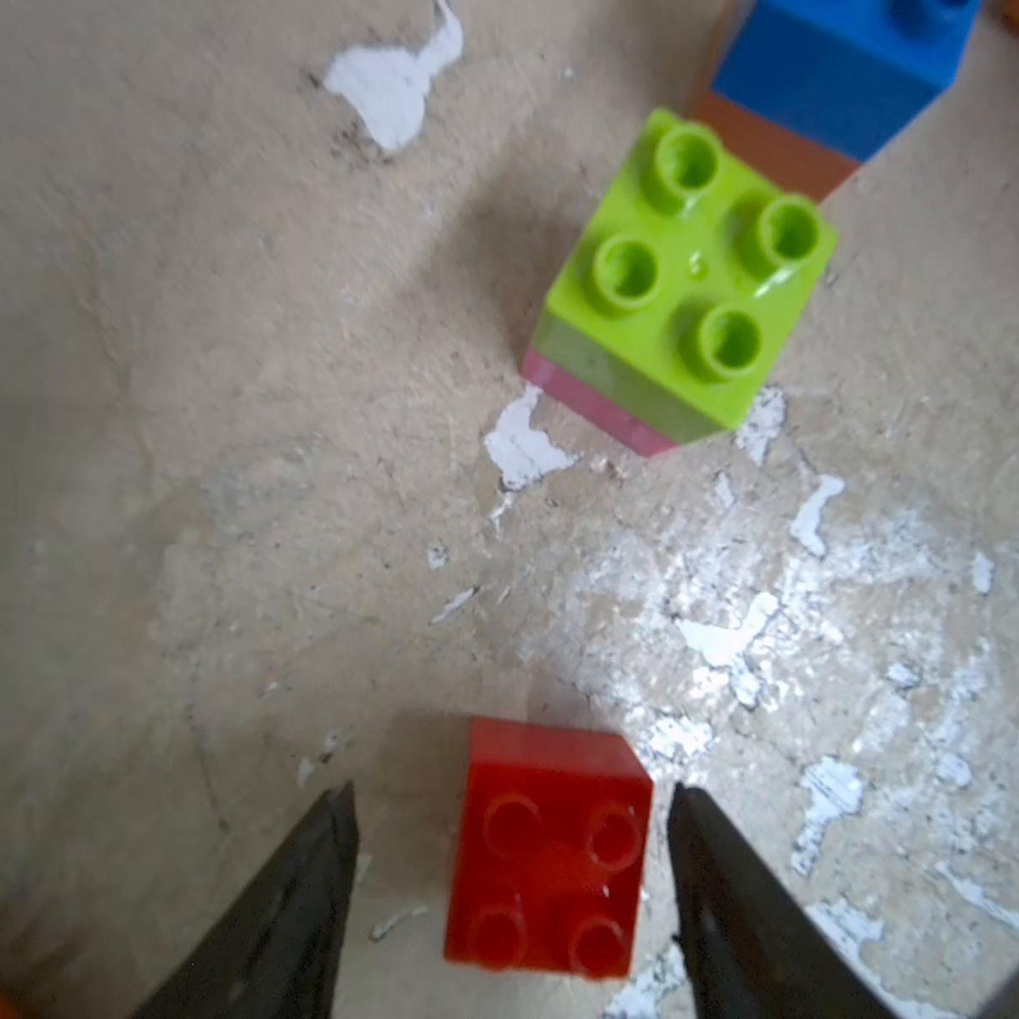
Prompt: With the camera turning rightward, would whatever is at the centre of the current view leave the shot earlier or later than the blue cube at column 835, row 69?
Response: earlier

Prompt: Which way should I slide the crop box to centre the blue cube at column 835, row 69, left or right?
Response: right

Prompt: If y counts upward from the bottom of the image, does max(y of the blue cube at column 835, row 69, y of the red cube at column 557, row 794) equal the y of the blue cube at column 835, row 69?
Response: yes

